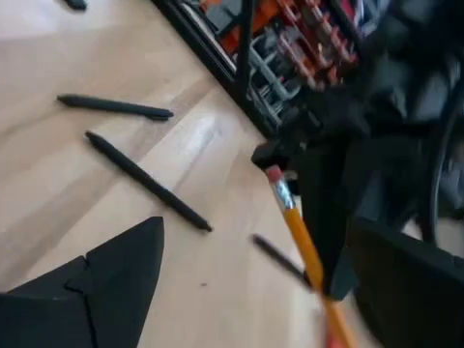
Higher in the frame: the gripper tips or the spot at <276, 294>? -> the gripper tips
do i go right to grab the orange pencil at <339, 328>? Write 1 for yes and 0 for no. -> 1
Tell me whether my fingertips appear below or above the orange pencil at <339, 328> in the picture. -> above
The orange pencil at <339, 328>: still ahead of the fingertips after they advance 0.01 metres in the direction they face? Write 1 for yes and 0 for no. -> 1
